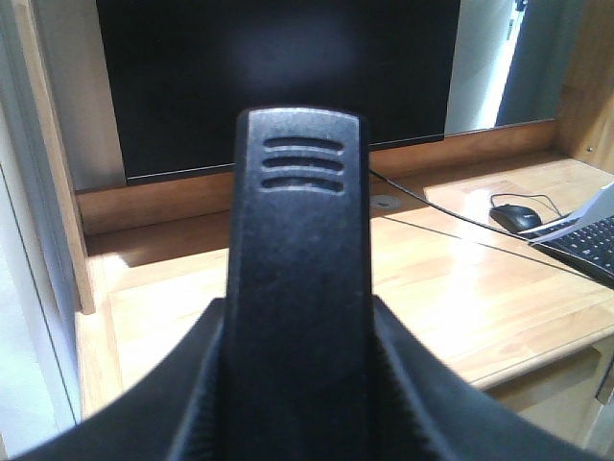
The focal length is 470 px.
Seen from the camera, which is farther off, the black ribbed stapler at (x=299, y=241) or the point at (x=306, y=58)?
The point at (x=306, y=58)
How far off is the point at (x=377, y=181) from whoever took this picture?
40.5 inches
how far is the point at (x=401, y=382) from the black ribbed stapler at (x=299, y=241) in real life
1.4 inches
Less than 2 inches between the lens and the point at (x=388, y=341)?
No
